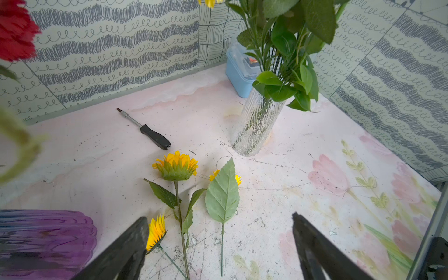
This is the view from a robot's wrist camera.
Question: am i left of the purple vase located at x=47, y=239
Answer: nope

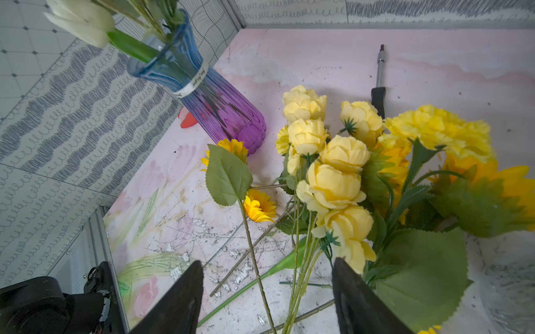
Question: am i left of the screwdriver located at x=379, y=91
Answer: yep

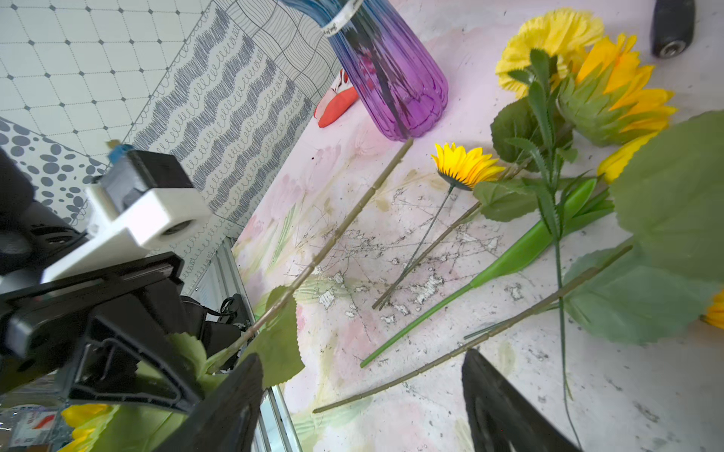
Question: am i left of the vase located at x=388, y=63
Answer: yep

